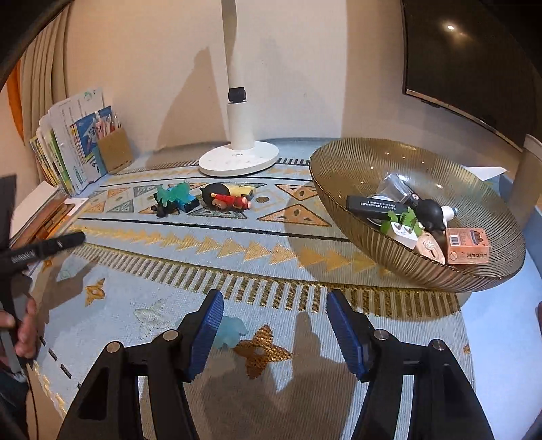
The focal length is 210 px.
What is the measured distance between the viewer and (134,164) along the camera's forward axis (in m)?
0.48

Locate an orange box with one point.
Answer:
(469, 245)

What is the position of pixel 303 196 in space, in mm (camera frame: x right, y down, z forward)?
(40, -60, 281)

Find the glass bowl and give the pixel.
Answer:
(339, 190)

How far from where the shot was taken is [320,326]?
0.481ft

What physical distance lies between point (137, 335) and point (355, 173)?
0.31 metres

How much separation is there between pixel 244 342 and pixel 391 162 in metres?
0.30

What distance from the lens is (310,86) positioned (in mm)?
338

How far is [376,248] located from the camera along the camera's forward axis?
127mm

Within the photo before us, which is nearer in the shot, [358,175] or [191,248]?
[191,248]

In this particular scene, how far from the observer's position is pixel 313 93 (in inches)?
13.73

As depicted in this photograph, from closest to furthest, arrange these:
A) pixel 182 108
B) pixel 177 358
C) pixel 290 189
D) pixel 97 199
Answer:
1. pixel 177 358
2. pixel 290 189
3. pixel 97 199
4. pixel 182 108

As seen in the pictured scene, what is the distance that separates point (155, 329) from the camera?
0.15m

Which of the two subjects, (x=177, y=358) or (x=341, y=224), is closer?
(x=177, y=358)

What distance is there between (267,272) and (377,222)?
0.13 m

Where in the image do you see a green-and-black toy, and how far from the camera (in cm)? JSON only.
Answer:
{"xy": [173, 200], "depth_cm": 25.8}

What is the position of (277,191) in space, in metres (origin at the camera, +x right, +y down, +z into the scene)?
(0.005, -0.070, 0.292)

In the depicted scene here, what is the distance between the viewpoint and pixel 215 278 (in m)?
0.19

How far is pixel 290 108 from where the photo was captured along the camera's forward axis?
0.38 meters

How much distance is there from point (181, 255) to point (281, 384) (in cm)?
16.2
